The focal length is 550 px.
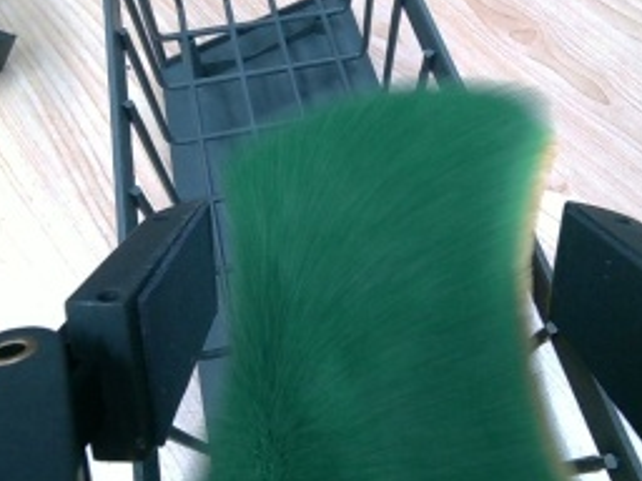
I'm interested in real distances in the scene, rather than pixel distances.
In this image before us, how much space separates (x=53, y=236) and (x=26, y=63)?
10.7 centimetres

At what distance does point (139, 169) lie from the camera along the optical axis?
0.830 ft

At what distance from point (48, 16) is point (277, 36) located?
14.6 centimetres

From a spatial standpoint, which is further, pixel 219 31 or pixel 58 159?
pixel 58 159

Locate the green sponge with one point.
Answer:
(387, 306)

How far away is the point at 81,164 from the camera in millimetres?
253

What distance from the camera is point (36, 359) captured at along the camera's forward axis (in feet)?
0.213

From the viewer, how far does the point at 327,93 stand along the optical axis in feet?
0.774

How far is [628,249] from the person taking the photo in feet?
0.263

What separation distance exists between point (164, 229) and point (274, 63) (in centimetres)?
17.2

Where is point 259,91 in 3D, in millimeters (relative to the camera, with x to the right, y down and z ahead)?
(-27, -66, 240)

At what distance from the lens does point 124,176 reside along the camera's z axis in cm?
11.9

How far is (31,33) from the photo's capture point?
29.2 cm

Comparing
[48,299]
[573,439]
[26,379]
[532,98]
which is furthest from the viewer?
[532,98]

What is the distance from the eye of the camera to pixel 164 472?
19.9 cm

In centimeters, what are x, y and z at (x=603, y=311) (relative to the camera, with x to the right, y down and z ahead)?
(4.4, 1.1, 8.4)

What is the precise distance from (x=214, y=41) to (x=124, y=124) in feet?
0.407

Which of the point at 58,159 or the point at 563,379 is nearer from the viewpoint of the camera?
the point at 563,379
